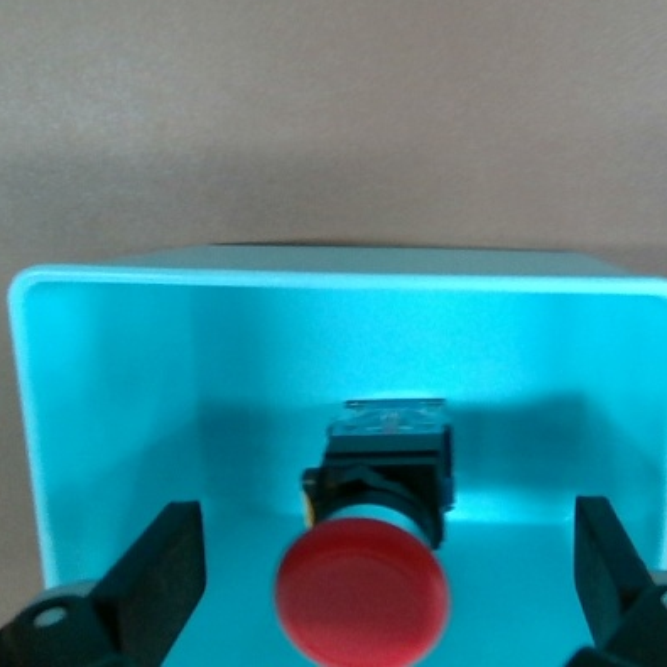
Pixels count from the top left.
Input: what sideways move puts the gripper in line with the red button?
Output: Left 0.4 cm
